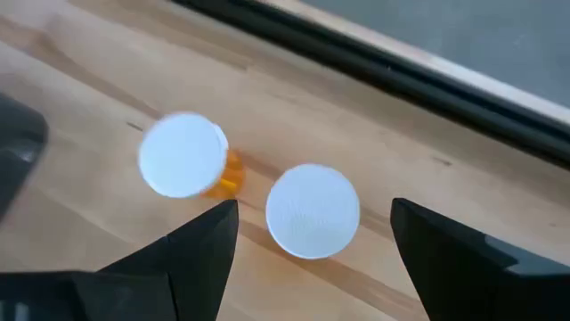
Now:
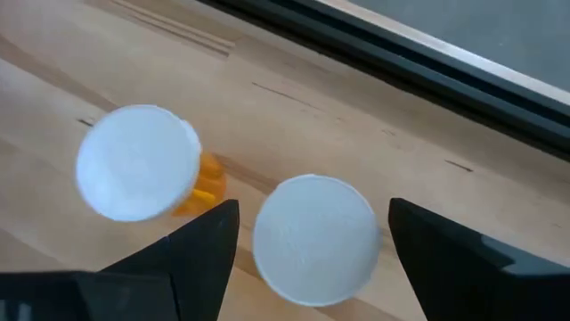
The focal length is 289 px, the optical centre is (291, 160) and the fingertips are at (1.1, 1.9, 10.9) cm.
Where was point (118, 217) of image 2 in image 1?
[167, 193]
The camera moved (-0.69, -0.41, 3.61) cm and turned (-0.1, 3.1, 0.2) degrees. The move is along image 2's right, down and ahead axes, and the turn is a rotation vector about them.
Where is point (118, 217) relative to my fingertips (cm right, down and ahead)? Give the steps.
Match in image 1: (167, 193)
Lens distortion: small
Without the rotation = (167, 193) rotated by (0.1, -3.1, -0.2) degrees = (148, 194)
Disparity in x = 148 − 118 = 30 px
Pixels from centre = 148 − 291 = -143 px
Depth = (focal length × move right − pixels from centre × move ahead) ÷ disparity = (289 × (-0.69) − (-143) × 3.61) ÷ 30 = (-199.41 − (-516.23)) ÷ 30 = 316.82 ÷ 30 = 10.6 cm
Right of the camera = (x − centre x) × depth ÷ focal length = (118 − 291) × 10.6 ÷ 289 = -6.3 cm
Down from the camera = (y − centre y) × depth ÷ focal length = (217 − 160) × 10.6 ÷ 289 = 2.1 cm
From the fingertips = (right, down, depth) − fingertips = (-6.3, 2.1, 10.6) − (1.1, 1.9, 10.9) = (-7.4, 0.2, -0.3) cm
Between the fingers? no
